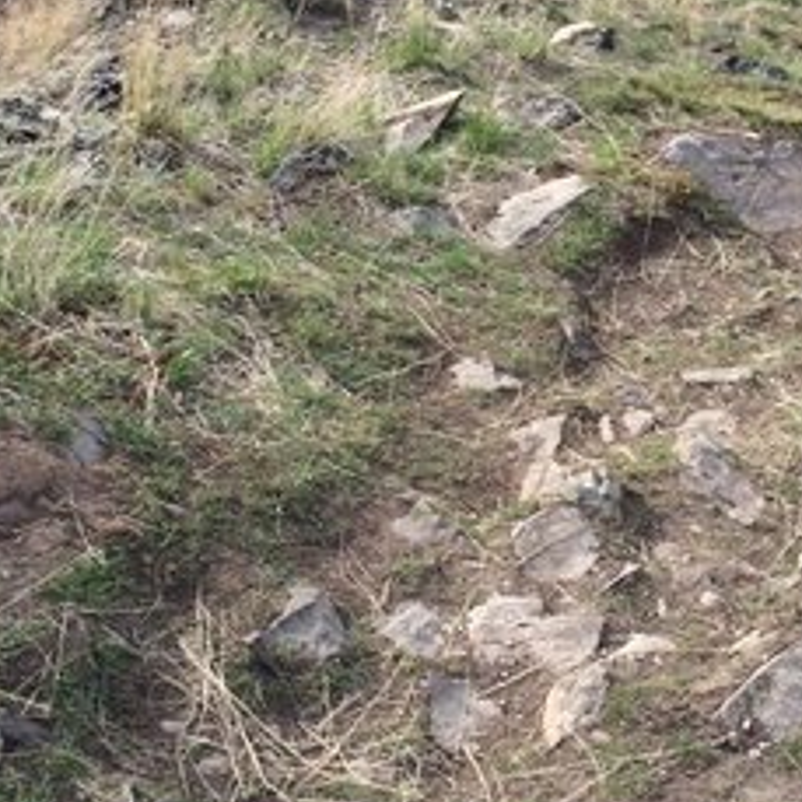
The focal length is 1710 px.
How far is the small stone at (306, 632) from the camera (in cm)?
254.9
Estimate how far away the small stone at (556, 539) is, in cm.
277.6
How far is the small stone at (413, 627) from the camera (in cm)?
260.4
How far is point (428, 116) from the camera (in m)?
4.004
